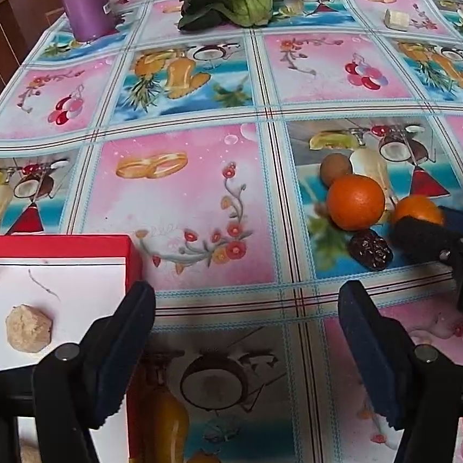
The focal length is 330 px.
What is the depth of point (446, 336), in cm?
15.0
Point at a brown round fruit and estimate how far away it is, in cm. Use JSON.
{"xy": [336, 165], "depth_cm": 20.0}
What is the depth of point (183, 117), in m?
0.260
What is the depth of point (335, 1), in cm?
39.1
